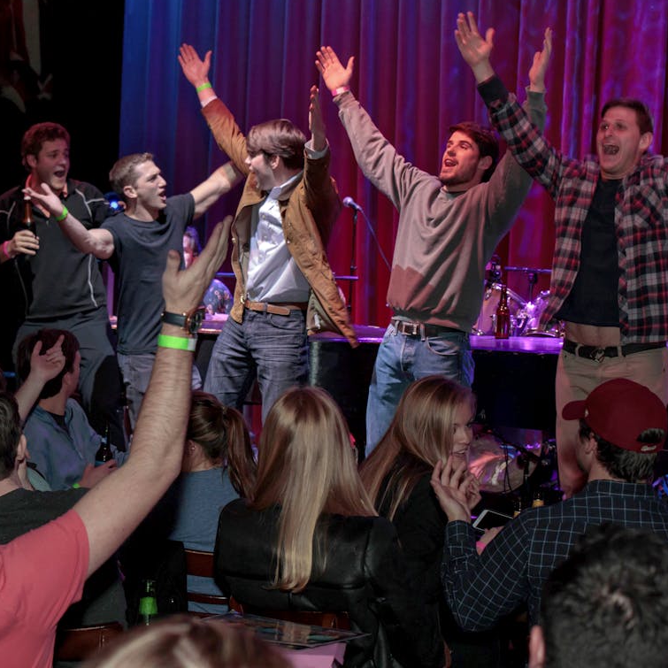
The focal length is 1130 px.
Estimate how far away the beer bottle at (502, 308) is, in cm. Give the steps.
Endpoints: (504, 284), (501, 339)
Real size ≈ 29.2 cm
Size in the image = √((504 − 501)² + (339 − 284)²) = 55 px
Depth = focal length × real size ÷ size in the image = 1130 × 29.2 ÷ 55 = 599.9 cm
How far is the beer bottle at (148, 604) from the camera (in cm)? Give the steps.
Endpoints: (147, 579), (147, 624)
Real size ≈ 10.0 cm
Size in the image = 624 − 579 = 45 px
Depth = focal length × real size ÷ size in the image = 1130 × 10.0 ÷ 45 = 251.1 cm
